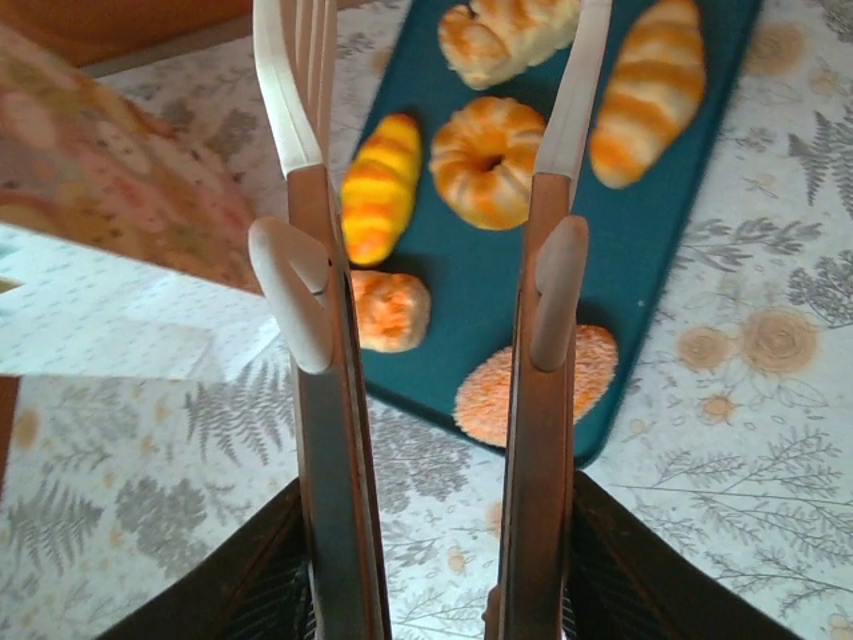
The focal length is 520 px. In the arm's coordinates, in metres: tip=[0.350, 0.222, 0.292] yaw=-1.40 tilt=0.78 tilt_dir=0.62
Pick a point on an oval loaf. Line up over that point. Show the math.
Oval loaf: at (587, 375)
Where the gripper would land: (439, 498)
Error right in the picture ~ -0.001 m
Error up in the picture ~ 0.048 m
Picture right, in the arm's axes = (cos(yaw), sin(yaw)) = (cos(-1.40), sin(-1.40)) = (0.170, -0.985)
Picture up, in the arm's axes = (-sin(yaw), cos(yaw)) = (0.985, 0.170)
Move = error right * picture right + error up * picture up = -0.001 * (0.170, -0.985) + 0.048 * (0.985, 0.170) = (0.047, 0.009) m
Goal = tip + move = (0.350, 0.222) + (0.047, 0.009) = (0.397, 0.231) m
Length of the move = sqrt(0.047**2 + 0.009**2) = 0.048 m
Lined up before moving (within 0.02 m)? 0.048 >= 0.02, so no
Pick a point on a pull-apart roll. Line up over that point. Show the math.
Pull-apart roll: at (513, 32)
Where the gripper would land: (439, 498)
Error right in the picture ~ -0.030 m, after correcting for the viewing angle (in raw pixels, the point is right of the landing spot)
Error up in the picture ~ 0.293 m
Picture right, in the arm's axes = (cos(yaw), sin(yaw)) = (cos(-1.40), sin(-1.40)) = (0.170, -0.985)
Picture up, in the arm's axes = (-sin(yaw), cos(yaw)) = (0.985, 0.170)
Move = error right * picture right + error up * picture up = -0.030 * (0.170, -0.985) + 0.293 * (0.985, 0.170) = (0.284, 0.079) m
Goal = tip + move = (0.350, 0.222) + (0.284, 0.079) = (0.634, 0.301) m
Length of the move = sqrt(0.284**2 + 0.079**2) = 0.295 m
Lined up before moving (within 0.02 m)? 0.295 >= 0.02, so no
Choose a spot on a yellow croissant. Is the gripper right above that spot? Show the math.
Yellow croissant: at (380, 187)
Where the gripper would land: (439, 498)
Error right in the picture ~ -0.141 m
Error up in the picture ~ 0.200 m
Picture right, in the arm's axes = (cos(yaw), sin(yaw)) = (cos(-1.40), sin(-1.40)) = (0.170, -0.985)
Picture up, in the arm's axes = (-sin(yaw), cos(yaw)) = (0.985, 0.170)
Move = error right * picture right + error up * picture up = -0.141 * (0.170, -0.985) + 0.200 * (0.985, 0.170) = (0.173, 0.173) m
Goal = tip + move = (0.350, 0.222) + (0.173, 0.173) = (0.523, 0.395) m
Length of the move = sqrt(0.173**2 + 0.173**2) = 0.245 m
Lined up (within 0.02 m)? 0.245 >= 0.02, so no
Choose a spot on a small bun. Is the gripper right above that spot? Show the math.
Small bun: at (393, 311)
Where the gripper would land: (439, 498)
Error right in the picture ~ -0.129 m
Error up in the picture ~ 0.100 m
Picture right, in the arm's axes = (cos(yaw), sin(yaw)) = (cos(-1.40), sin(-1.40)) = (0.170, -0.985)
Picture up, in the arm's axes = (-sin(yaw), cos(yaw)) = (0.985, 0.170)
Move = error right * picture right + error up * picture up = -0.129 * (0.170, -0.985) + 0.100 * (0.985, 0.170) = (0.077, 0.144) m
Goal = tip + move = (0.350, 0.222) + (0.077, 0.144) = (0.427, 0.366) m
Length of the move = sqrt(0.077**2 + 0.144**2) = 0.163 m
Lined up (within 0.02 m)? 0.163 >= 0.02, so no
